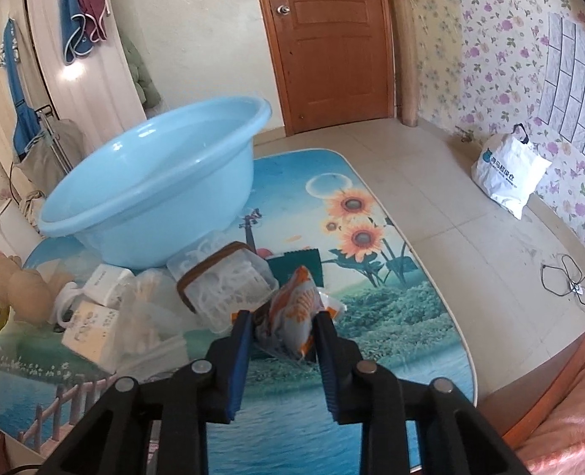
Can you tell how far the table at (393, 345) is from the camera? approx. 0.137 m
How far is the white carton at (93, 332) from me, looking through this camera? approx. 0.140 m
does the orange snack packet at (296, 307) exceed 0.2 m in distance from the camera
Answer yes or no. no
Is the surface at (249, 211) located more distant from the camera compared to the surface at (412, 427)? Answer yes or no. yes
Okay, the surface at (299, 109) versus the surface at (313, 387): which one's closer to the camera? the surface at (313, 387)
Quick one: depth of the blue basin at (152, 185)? approx. 0.126 m
